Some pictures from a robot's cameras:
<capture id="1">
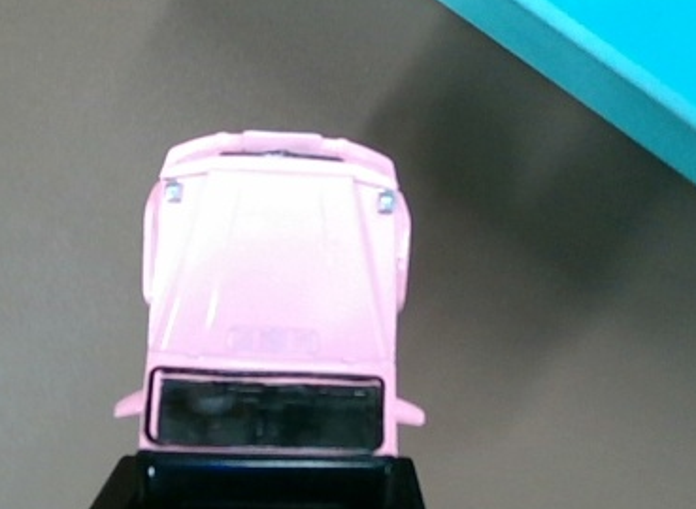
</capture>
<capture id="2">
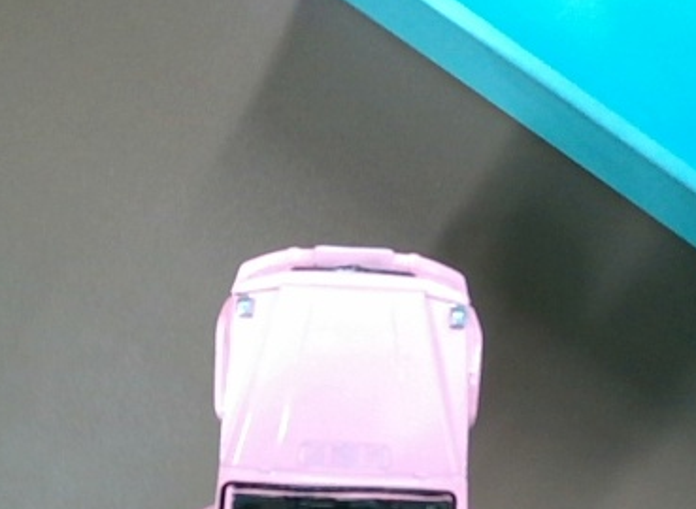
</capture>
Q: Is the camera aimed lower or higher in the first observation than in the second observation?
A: lower
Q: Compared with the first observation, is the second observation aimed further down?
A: no
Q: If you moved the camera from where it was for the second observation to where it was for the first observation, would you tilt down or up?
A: down
